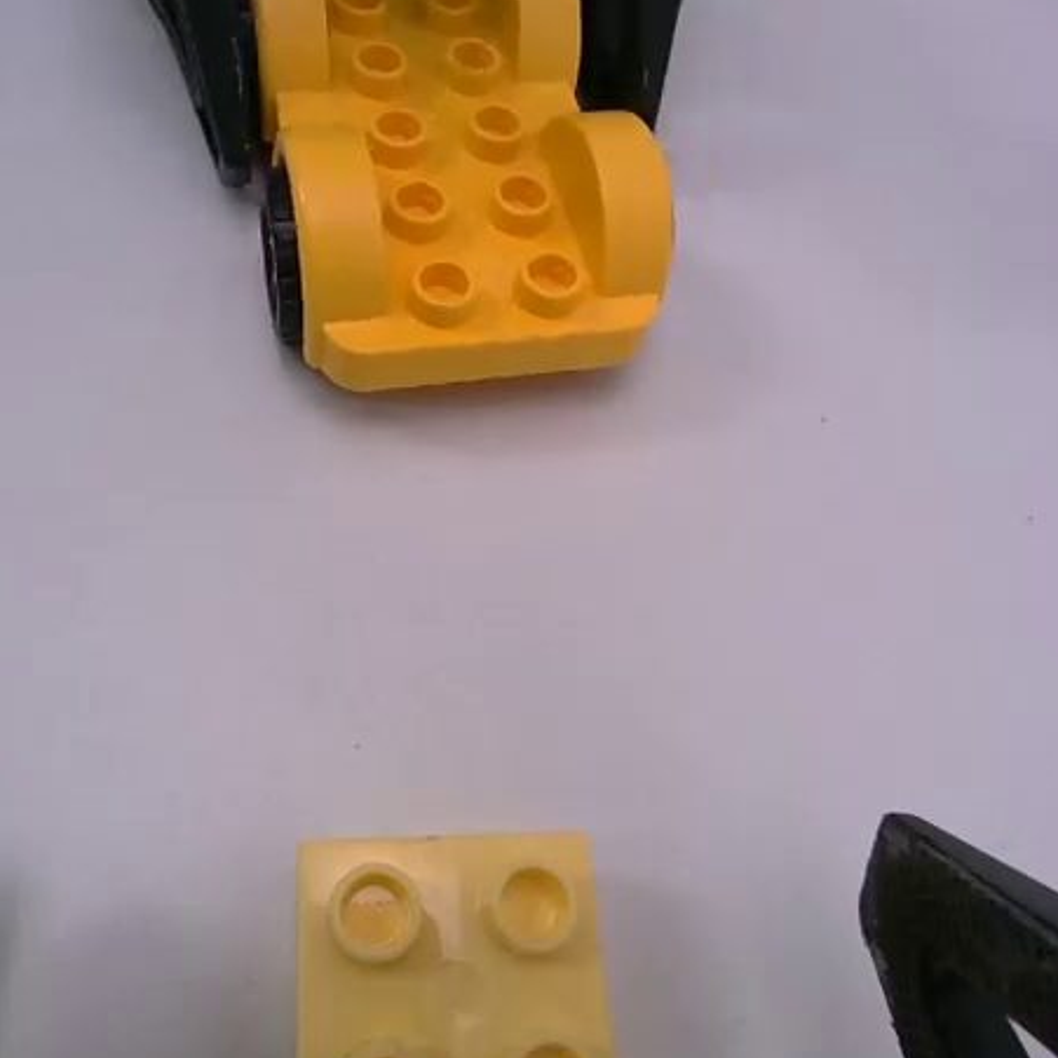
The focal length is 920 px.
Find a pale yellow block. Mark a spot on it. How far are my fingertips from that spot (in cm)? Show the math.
Where the fingertips would meet: at (417, 873), depth ≈ 9.5 cm
Pale yellow block: at (458, 960), depth ≈ 9.3 cm
Forward = object depth - fingertip depth = 9.3 - 9.5 = -0.2 cm
Right of the fingertips ≈ 0.4 cm
Down from the fingertips ≈ 0.8 cm
Total distance = sqrt(forward^2 + right^2 + down^2) = sqrt((-0.2)^2 + 0.4^2 + 0.8^2) = 0.9 cm
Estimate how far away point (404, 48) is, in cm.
15.8
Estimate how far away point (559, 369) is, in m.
0.143
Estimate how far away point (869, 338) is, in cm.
16.7
